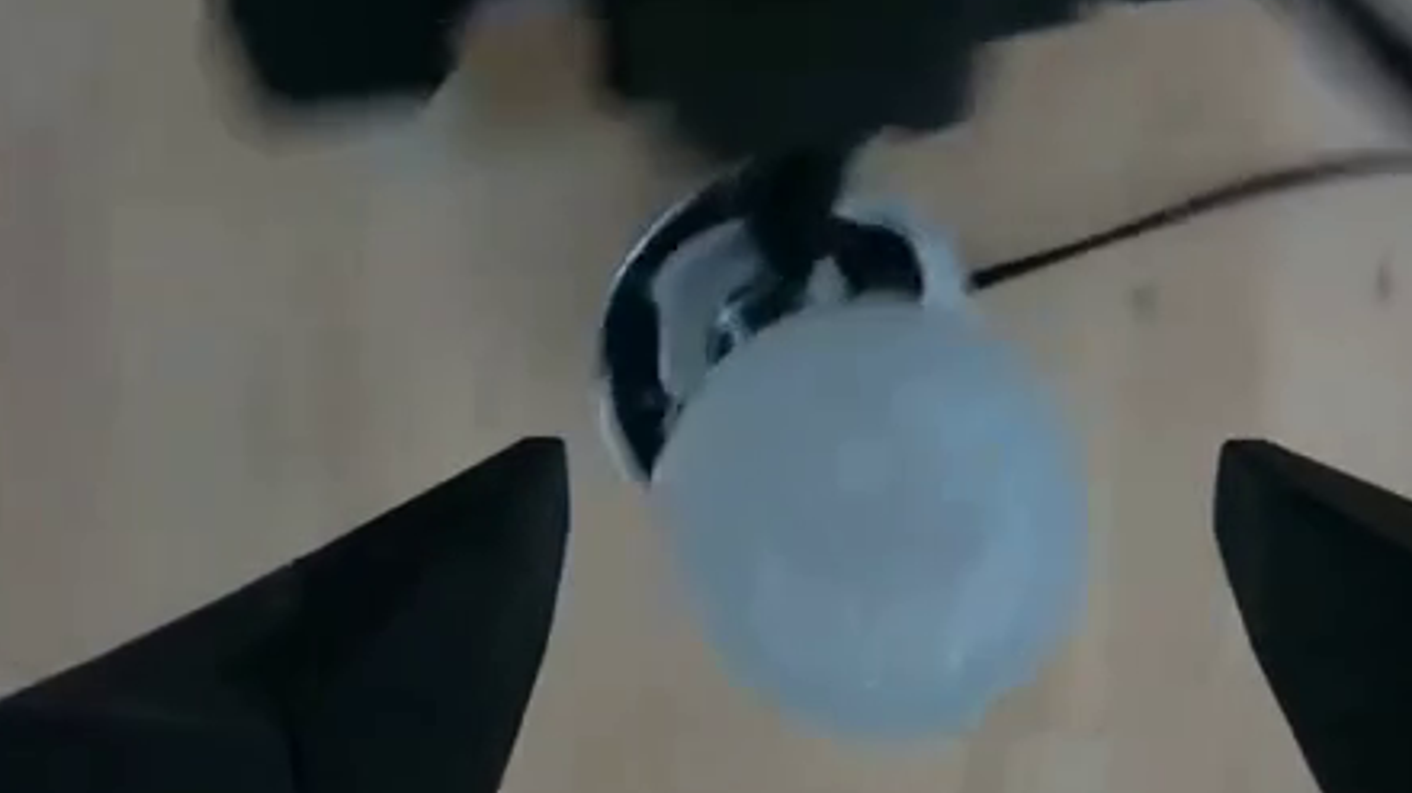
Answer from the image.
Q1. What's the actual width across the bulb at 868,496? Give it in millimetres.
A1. 54 millimetres

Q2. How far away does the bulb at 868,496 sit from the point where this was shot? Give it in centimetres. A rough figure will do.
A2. 13 centimetres

